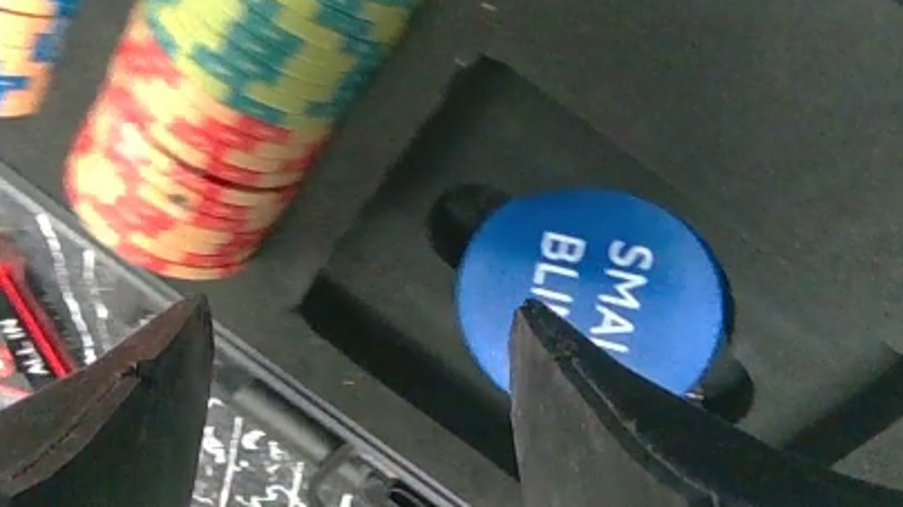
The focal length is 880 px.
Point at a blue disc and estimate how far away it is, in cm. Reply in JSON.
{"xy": [604, 260], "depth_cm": 16.0}
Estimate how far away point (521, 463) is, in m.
0.136
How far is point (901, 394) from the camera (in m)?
0.143
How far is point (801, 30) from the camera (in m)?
0.122
